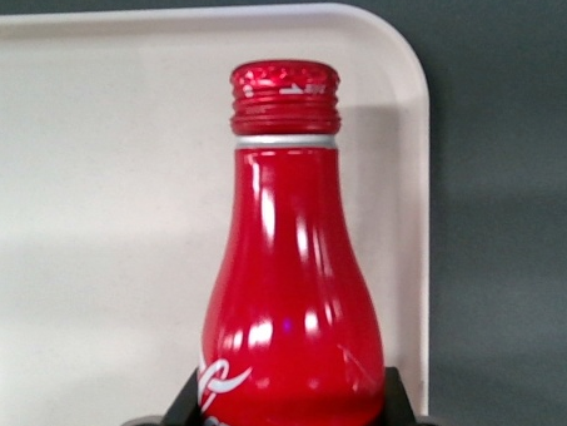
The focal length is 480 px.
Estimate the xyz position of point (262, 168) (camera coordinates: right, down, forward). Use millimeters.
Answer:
(-5, -11, 124)

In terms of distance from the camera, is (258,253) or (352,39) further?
(352,39)

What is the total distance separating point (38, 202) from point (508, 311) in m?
0.183

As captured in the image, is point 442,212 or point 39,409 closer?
point 442,212

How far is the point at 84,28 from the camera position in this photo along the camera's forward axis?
7.26 inches

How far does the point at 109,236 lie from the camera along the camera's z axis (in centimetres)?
18.9

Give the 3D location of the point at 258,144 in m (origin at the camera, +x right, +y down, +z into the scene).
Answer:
(-0.006, -0.017, 0.124)

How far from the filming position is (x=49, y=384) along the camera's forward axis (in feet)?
0.636

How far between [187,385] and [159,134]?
94 mm

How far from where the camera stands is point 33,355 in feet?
0.638

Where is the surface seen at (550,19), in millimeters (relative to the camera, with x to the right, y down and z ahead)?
(96, -70, 168)

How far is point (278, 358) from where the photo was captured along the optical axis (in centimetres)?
11.8

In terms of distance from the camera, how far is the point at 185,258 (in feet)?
0.607

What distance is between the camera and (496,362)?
0.567ft

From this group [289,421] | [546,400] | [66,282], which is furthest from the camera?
[66,282]

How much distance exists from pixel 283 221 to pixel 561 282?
0.115m

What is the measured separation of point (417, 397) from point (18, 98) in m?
0.190

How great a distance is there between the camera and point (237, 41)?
181mm

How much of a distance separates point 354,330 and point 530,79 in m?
0.116

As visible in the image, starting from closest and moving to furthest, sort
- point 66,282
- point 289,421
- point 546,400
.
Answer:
point 289,421
point 546,400
point 66,282

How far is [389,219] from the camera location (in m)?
0.174

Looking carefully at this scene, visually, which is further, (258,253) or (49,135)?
(49,135)

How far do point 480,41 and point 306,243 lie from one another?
0.108 metres
